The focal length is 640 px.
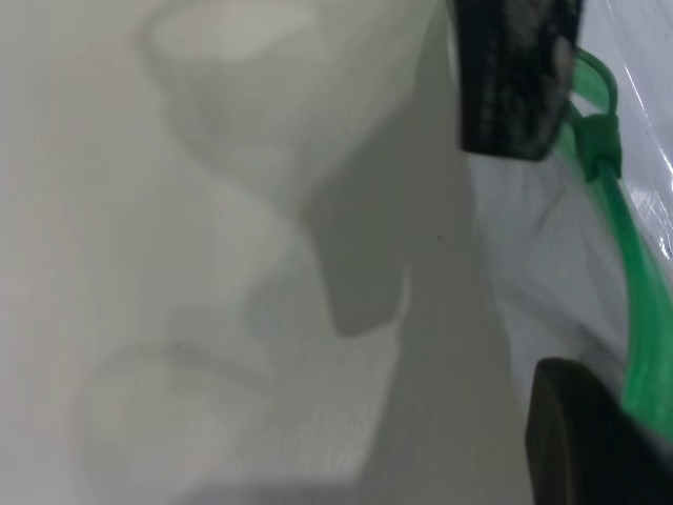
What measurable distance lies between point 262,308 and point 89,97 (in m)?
0.10

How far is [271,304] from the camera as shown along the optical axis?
0.722 ft

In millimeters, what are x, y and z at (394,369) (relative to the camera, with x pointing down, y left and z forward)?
(37, -17, 215)

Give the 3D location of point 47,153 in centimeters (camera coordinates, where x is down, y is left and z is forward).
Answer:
(-3.8, 10.4, 22.9)

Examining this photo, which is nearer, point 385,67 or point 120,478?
point 120,478

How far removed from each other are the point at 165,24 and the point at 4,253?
10.9cm

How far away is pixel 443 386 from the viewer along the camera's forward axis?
0.21 meters

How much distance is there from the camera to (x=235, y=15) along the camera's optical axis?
0.26 meters

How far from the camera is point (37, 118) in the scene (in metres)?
0.23

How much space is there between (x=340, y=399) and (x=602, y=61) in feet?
0.57

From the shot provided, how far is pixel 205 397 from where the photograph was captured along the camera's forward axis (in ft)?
0.68

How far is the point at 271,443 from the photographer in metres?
0.20

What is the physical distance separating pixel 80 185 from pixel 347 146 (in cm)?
9.6

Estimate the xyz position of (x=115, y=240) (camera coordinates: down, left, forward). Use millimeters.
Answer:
(-7, 78, 221)

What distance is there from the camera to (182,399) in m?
0.21

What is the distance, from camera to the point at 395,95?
0.834 feet

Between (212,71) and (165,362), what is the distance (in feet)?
0.38

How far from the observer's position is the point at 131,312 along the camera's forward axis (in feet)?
0.70

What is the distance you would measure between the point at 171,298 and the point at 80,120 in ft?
0.25
